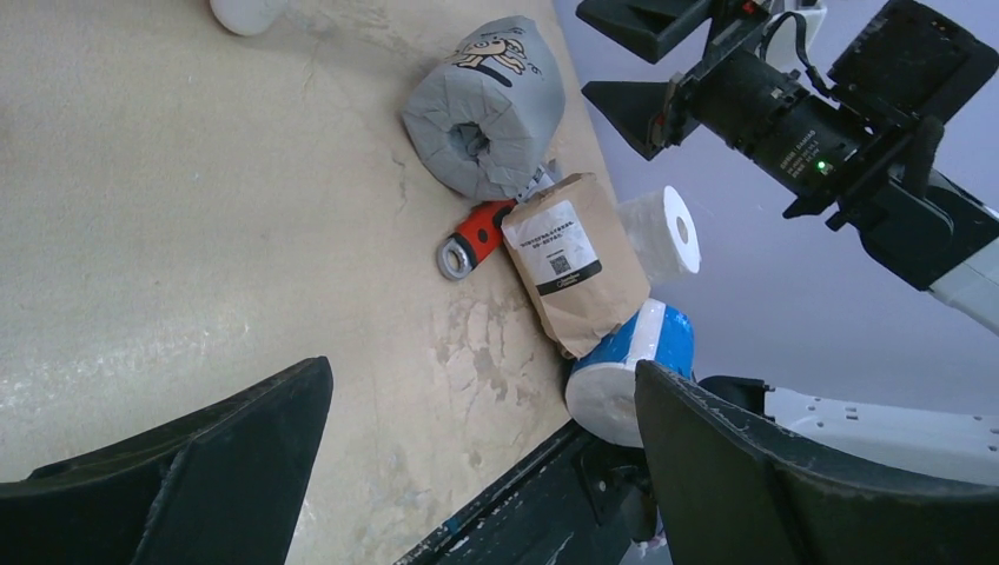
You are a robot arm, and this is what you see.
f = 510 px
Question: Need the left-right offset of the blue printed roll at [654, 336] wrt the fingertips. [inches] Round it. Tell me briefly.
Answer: That's 6 in right.

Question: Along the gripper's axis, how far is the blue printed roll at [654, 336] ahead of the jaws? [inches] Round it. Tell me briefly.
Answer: 7 in more.

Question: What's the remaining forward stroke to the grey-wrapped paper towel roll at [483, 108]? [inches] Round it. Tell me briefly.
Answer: About 10 in along the axis.

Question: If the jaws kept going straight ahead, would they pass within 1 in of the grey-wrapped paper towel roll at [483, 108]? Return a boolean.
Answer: false

